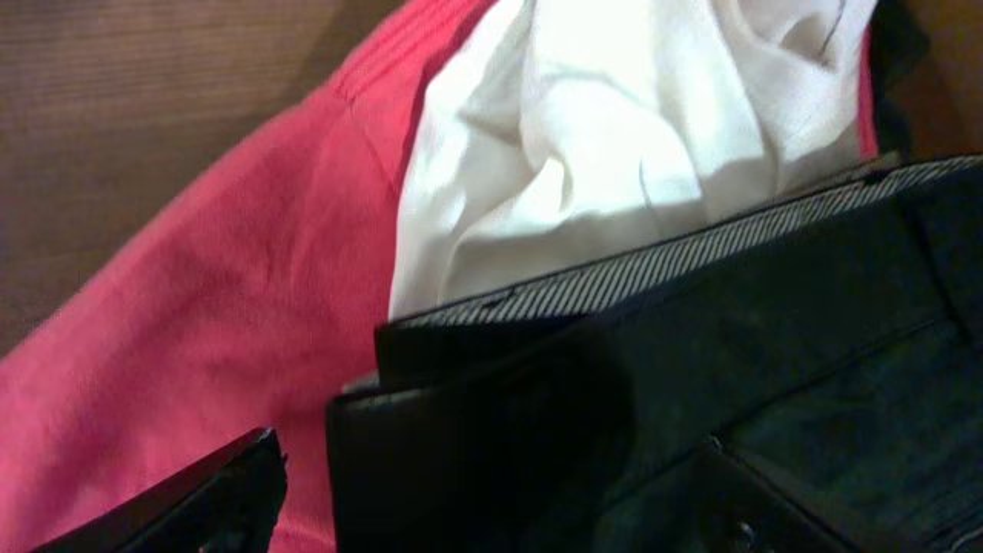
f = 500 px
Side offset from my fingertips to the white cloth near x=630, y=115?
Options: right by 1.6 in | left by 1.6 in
right by 1.6 in
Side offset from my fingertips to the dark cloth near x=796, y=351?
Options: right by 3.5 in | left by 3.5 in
right by 3.5 in
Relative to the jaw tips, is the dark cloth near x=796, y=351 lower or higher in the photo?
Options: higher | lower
higher
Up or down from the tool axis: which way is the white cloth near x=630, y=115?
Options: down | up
up
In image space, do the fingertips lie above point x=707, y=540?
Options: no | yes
yes
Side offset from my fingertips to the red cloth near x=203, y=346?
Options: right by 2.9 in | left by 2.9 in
left by 2.9 in
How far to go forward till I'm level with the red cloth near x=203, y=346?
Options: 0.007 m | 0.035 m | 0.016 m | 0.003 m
0.035 m
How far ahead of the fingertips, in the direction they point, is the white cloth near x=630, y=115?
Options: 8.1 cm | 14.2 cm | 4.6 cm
8.1 cm
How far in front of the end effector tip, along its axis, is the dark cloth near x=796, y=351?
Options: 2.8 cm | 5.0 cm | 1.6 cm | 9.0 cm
5.0 cm
